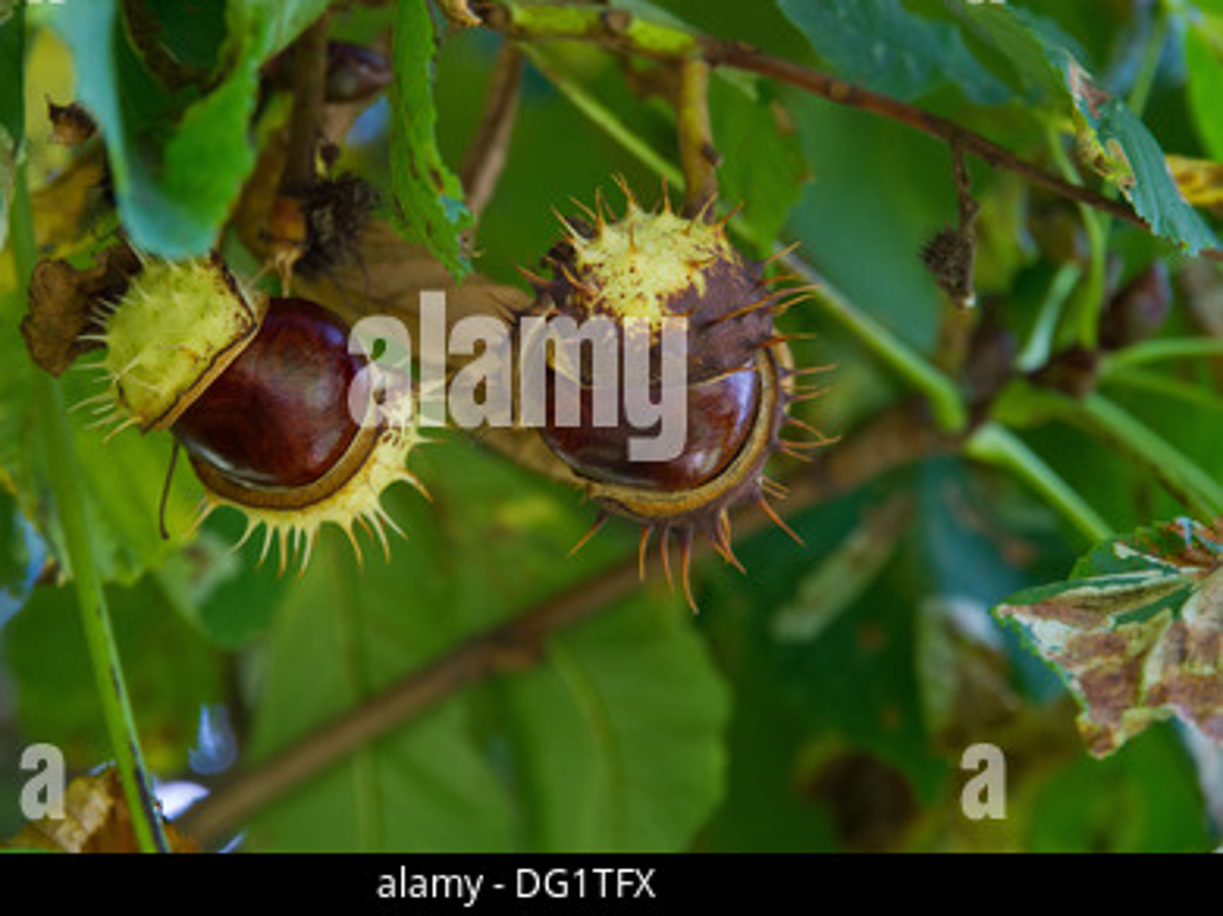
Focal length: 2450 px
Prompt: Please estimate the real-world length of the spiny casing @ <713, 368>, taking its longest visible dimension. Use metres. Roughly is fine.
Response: Roughly 0.05 metres.

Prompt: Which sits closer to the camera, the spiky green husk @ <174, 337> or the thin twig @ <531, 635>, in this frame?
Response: Going with the spiky green husk.

